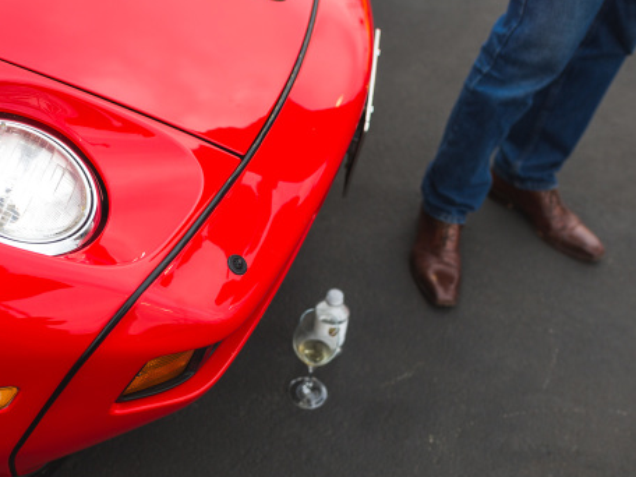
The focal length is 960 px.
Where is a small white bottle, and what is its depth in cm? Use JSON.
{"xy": [332, 320], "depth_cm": 147.0}
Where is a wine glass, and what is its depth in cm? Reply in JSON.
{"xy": [311, 359], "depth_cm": 148.8}
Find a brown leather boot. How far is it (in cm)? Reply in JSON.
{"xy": [550, 219], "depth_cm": 177.5}
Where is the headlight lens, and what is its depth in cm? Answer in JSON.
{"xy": [13, 184], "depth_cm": 101.2}
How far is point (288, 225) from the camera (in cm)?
112.0
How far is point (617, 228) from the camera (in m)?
1.828
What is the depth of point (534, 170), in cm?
178.3
